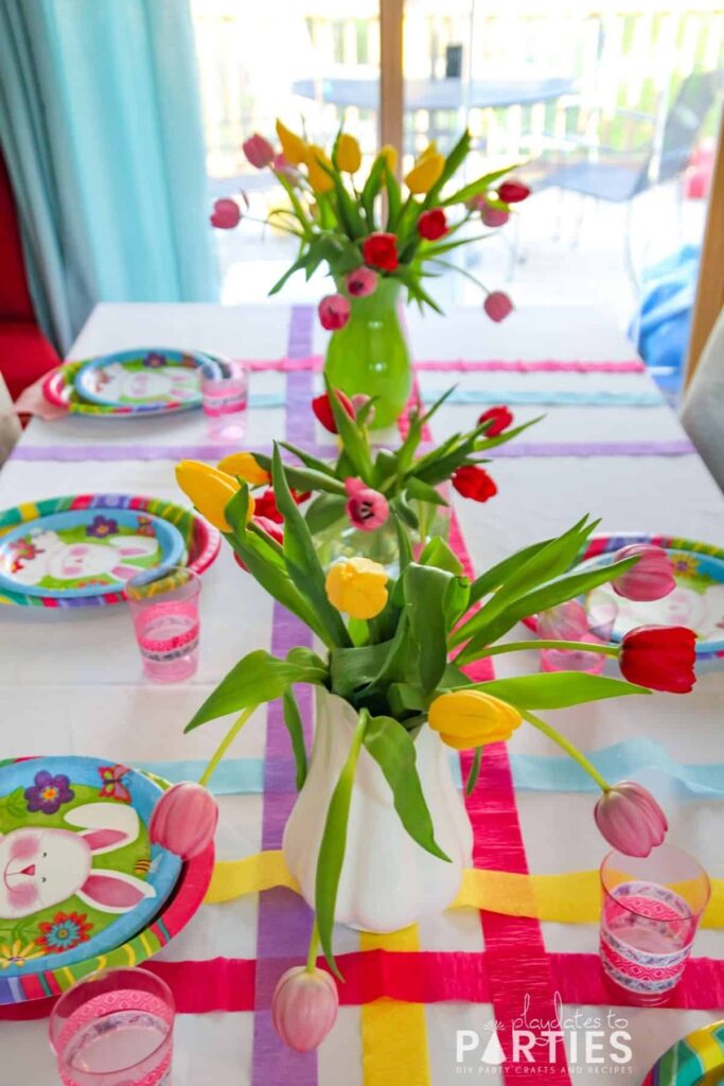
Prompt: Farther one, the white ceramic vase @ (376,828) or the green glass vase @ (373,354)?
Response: The green glass vase.

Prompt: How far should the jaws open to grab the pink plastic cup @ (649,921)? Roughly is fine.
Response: 7 cm.

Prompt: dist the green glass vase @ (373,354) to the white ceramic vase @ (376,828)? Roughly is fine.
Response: 89 cm.

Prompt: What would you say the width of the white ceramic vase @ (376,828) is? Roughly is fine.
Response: 13 cm.

